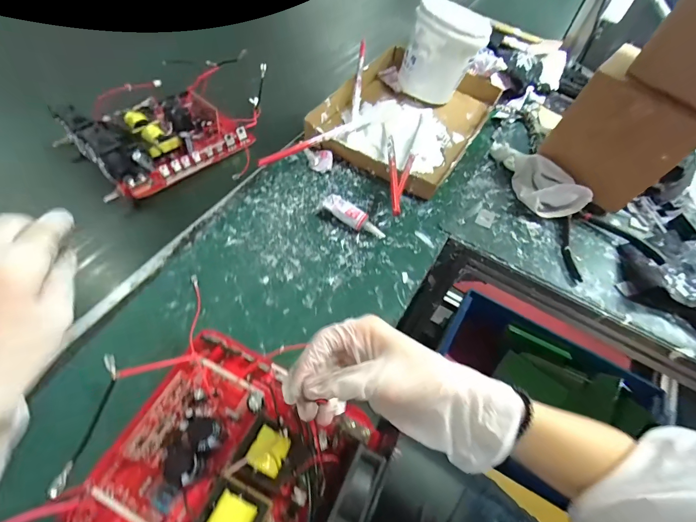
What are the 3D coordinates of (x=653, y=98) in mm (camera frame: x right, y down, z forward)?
(333, -178, 363)

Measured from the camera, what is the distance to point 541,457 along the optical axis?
271 mm

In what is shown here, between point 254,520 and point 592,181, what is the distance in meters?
0.588

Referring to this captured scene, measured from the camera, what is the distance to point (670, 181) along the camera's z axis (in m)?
0.471

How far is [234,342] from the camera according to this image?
350mm

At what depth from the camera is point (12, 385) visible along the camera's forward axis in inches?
6.65

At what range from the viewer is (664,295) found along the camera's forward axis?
0.386 metres

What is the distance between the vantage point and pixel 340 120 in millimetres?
541

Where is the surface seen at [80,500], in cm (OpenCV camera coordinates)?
(-21.6, 19.3, 26.8)

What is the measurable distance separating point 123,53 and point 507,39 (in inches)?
37.70

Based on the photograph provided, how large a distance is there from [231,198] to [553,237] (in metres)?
0.441

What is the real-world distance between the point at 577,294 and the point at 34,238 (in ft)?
1.669

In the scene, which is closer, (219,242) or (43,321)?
(43,321)

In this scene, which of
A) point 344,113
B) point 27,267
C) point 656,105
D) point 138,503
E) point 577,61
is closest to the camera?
point 27,267

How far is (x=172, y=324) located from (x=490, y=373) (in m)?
0.827

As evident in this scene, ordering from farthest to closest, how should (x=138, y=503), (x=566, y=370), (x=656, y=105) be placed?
(x=566, y=370)
(x=656, y=105)
(x=138, y=503)

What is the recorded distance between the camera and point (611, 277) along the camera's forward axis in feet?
1.381

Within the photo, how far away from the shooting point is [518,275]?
0.429 meters

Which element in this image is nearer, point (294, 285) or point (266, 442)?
point (266, 442)

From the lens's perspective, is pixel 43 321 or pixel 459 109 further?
pixel 459 109

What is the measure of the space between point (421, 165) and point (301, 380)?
15.62 inches

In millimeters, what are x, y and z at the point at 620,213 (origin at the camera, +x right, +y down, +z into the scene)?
(392, -68, 477)

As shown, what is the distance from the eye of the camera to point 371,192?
18.70 inches
